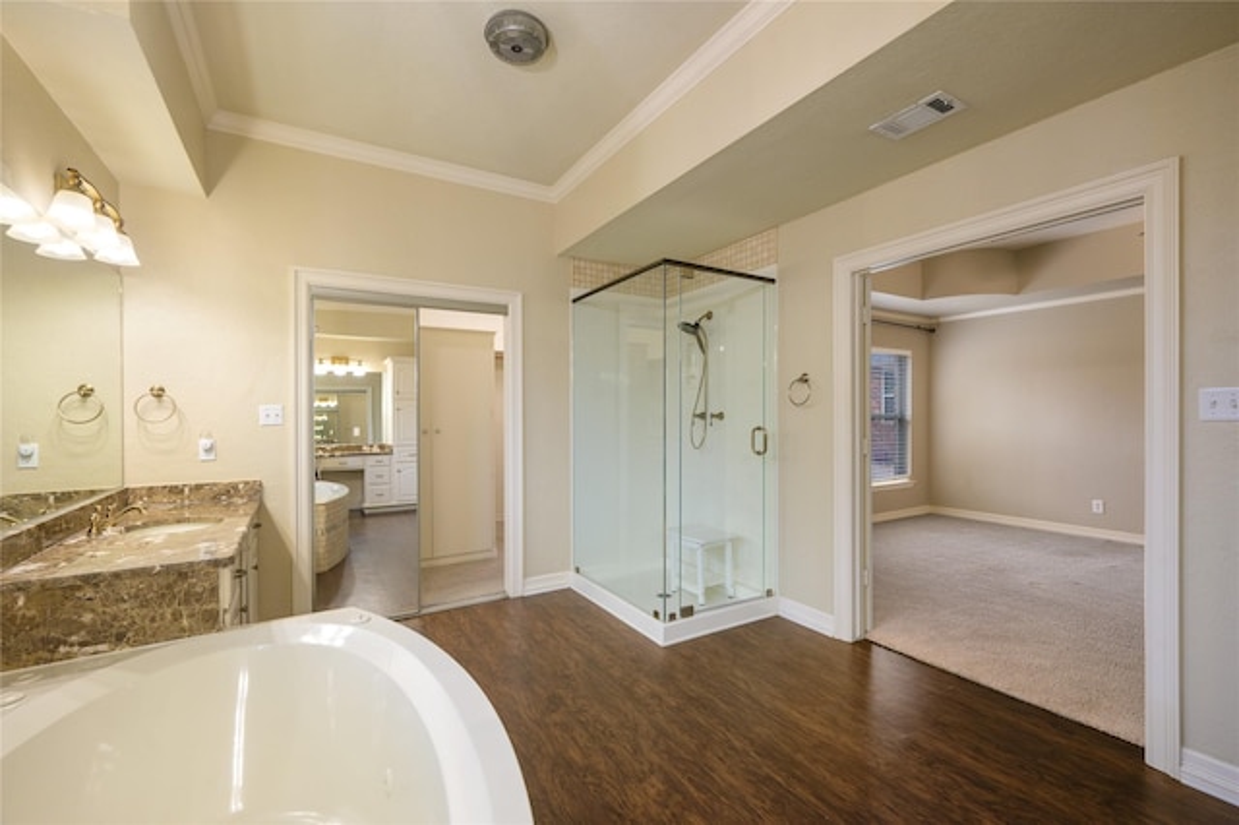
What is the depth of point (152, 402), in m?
2.594
